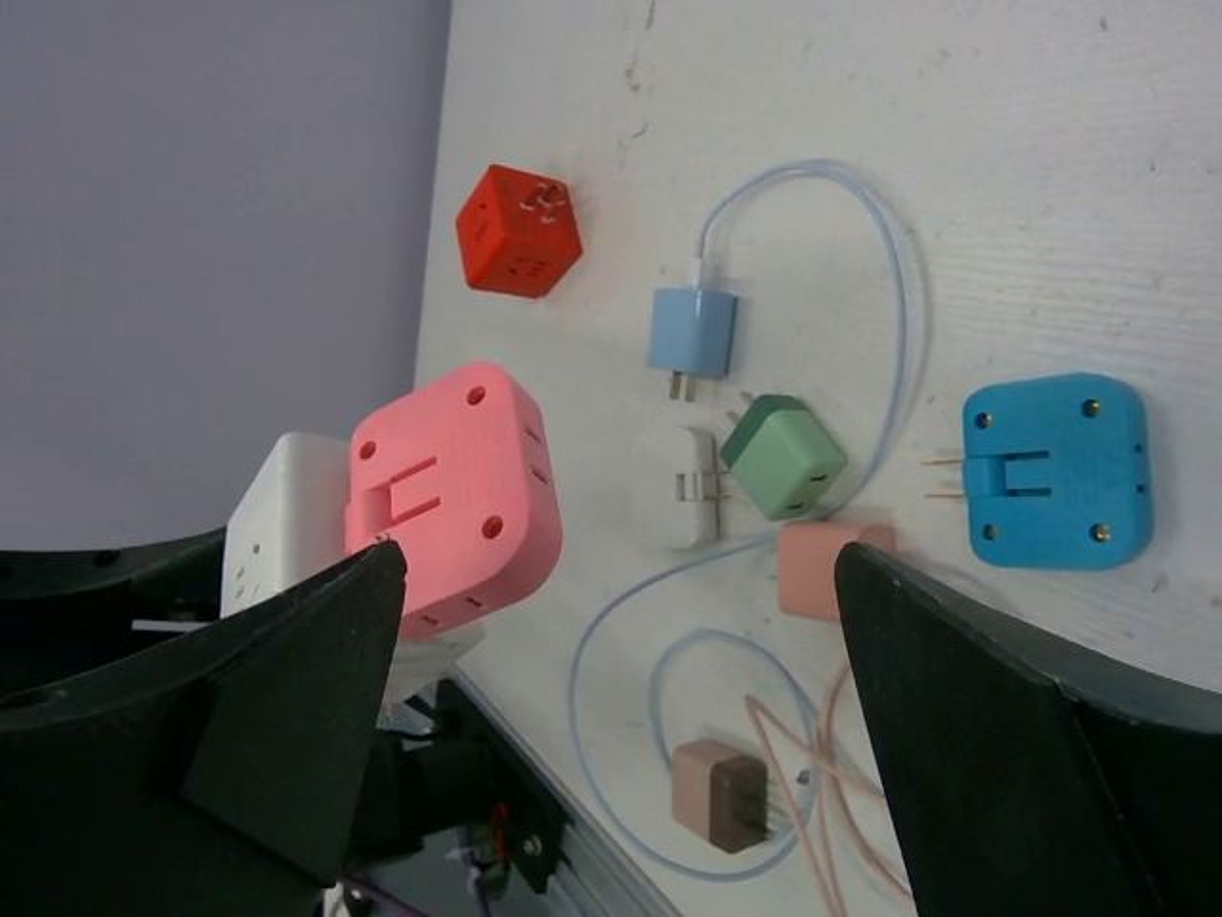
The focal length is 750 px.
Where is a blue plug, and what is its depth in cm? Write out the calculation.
Location: (1058, 444)
Edges: (1049, 377), (1063, 568)
Size in the image = √((1063 − 1049)² + (568 − 377)²) = 192 px
Real size ≈ 6.3 cm
Depth = focal length × real size / size in the image = 750 × 6.3 / 192 = 24.6 cm
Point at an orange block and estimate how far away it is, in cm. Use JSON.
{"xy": [520, 243], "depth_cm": 47.2}
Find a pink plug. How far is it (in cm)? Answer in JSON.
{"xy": [451, 463], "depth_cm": 18.9}
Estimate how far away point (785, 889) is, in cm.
35.9
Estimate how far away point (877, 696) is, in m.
0.126
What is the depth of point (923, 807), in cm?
10.7
